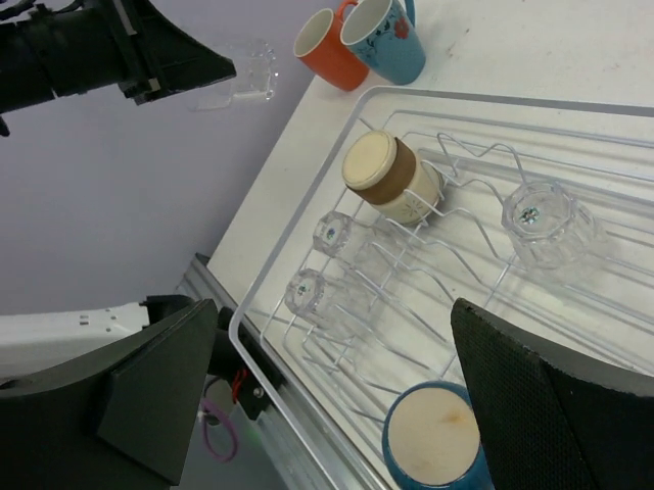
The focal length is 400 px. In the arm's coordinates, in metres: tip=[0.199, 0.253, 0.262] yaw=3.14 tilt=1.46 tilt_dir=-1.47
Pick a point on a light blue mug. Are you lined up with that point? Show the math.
Light blue mug: at (378, 33)
Spot straight below the gripper: (548, 397)
Offset right in the picture ≈ -0.053 m
Offset up in the picture ≈ 0.413 m
Picture right, in the arm's axes = (cos(yaw), sin(yaw)) = (cos(3.14), sin(3.14)) = (-1.000, 0.002)
Picture up, in the arm's axes = (-sin(yaw), cos(yaw)) = (-0.002, -1.000)
Move = offset right · picture right + offset up · picture up = -0.053 · (-1.000, 0.002) + 0.413 · (-0.002, -1.000) = (0.052, -0.413) m
Goal = tip + move = (0.199, 0.253) + (0.052, -0.413) = (0.251, -0.160) m
Length of the move = √(0.052² + (-0.413)²) = 0.416 m
Lined up (within 0.02 m)? 0.416 ≥ 0.02, so no
